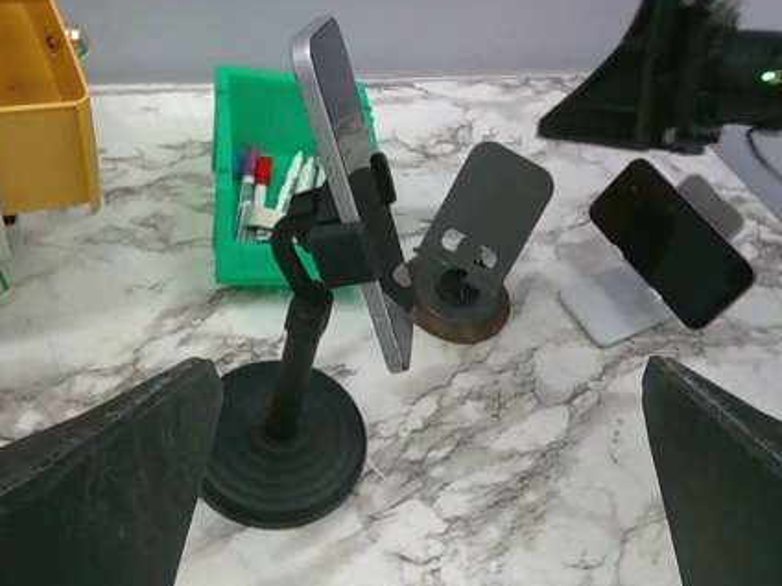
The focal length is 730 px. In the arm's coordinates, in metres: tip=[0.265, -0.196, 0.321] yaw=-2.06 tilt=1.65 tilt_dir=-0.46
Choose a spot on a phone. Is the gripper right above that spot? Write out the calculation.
Phone: at (347, 146)
Going straight down, the gripper lands: below the image
Gap right in the image ≈ -0.025 m
Gap up in the image ≈ 0.147 m
Image right, in the arm's axes = (cos(yaw), sin(yaw)) = (cos(-2.06), sin(-2.06)) = (-0.470, -0.883)
Image up, in the arm's axes = (-sin(yaw), cos(yaw)) = (0.883, -0.470)
Move = gap right × image right + gap up × image up = -0.025 × (-0.470, -0.883) + 0.147 × (0.883, -0.470) = (0.142, -0.047) m
Goal = tip + move = (0.265, -0.196) + (0.142, -0.047) = (0.407, -0.243) m
Distance to move = √(0.142² + (-0.047)²) = 0.150 m
Lined up (within 0.02 m)? 0.150 ≥ 0.02, so no
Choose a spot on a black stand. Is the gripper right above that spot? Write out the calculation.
Black stand: at (288, 450)
Going straight down, the gripper lands: below the image
Gap right in the image ≈ -0.016 m
Gap up in the image ≈ 0.148 m
Image right, in the arm's axes = (cos(yaw), sin(yaw)) = (cos(-2.06), sin(-2.06)) = (-0.470, -0.883)
Image up, in the arm's axes = (-sin(yaw), cos(yaw)) = (0.883, -0.470)
Move = gap right × image right + gap up × image up = -0.016 × (-0.470, -0.883) + 0.148 × (0.883, -0.470) = (0.138, -0.055) m
Goal = tip + move = (0.265, -0.196) + (0.138, -0.055) = (0.403, -0.251) m
Distance to move = √(0.138² + (-0.055)²) = 0.149 m
Lined up (within 0.02 m)? 0.149 ≥ 0.02, so no
